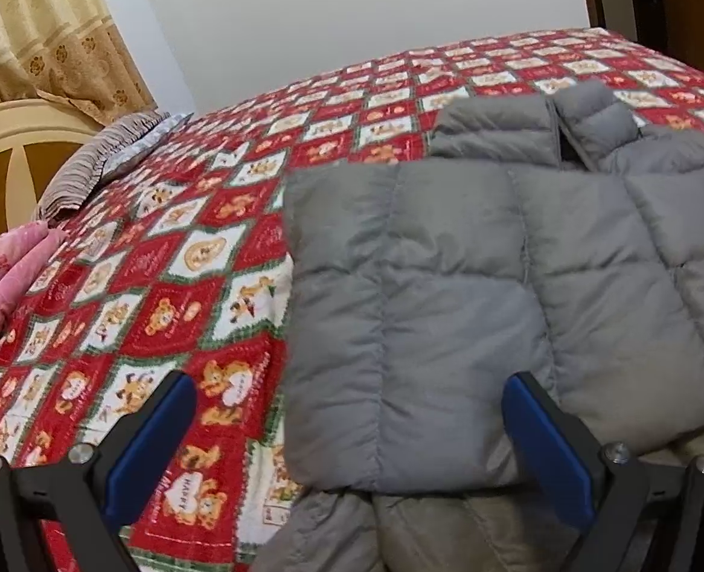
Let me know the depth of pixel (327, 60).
Approx. 176.6 cm.
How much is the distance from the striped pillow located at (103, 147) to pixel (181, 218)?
Approx. 86.3 cm.
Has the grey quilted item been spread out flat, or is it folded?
Folded
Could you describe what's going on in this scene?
A grey quilted, padded garment lies on a bed covered with a red and white checked spread printed with teddy bears. Two blue-padded gripper fingers reach in from the bottom of the view. Pillows, part of a headboard and a patterned curtain are visible at the left.
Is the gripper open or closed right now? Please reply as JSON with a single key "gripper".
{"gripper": "open"}
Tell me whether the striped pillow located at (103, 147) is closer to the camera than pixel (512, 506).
No.
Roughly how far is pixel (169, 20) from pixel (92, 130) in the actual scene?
Approx. 100.9 cm.
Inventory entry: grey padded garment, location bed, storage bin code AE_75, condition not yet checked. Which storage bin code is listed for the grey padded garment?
AE_75
